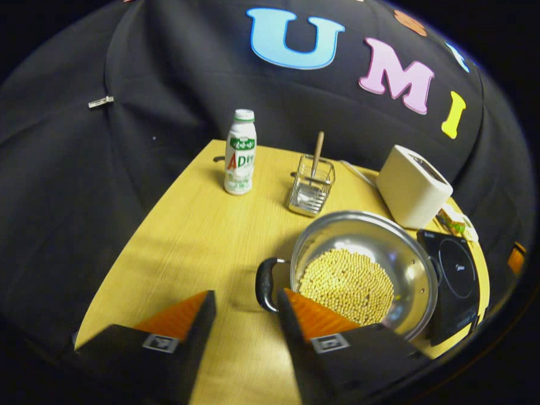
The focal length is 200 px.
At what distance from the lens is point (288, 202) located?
0.431 metres

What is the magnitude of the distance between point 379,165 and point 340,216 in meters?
0.541

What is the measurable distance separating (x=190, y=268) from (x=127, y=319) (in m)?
0.141

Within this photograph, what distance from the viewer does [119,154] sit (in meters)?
0.524

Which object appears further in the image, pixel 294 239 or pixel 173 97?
pixel 173 97

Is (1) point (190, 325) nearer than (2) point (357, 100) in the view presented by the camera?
Yes

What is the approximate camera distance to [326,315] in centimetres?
10.1

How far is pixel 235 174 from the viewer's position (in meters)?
0.385

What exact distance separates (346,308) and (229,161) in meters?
0.374

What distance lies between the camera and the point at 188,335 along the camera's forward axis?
2.86 inches

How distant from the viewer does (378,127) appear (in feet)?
2.004

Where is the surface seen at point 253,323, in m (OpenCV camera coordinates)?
(-0.017, 0.186, 0.212)

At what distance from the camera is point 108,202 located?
0.506 metres

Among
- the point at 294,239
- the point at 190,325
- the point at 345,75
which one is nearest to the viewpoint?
the point at 190,325

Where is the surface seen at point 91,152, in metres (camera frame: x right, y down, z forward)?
(-0.567, -0.193, 0.395)

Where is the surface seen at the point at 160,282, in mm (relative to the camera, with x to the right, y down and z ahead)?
(-157, 135, 226)

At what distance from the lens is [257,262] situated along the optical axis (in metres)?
0.295

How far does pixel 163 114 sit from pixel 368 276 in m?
0.794

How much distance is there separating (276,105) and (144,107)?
0.470 m

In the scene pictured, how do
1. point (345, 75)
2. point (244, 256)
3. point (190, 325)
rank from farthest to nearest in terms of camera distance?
point (345, 75) → point (244, 256) → point (190, 325)

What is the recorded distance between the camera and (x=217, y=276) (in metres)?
0.261

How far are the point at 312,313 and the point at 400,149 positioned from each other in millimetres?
562

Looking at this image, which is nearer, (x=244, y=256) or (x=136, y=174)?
(x=244, y=256)
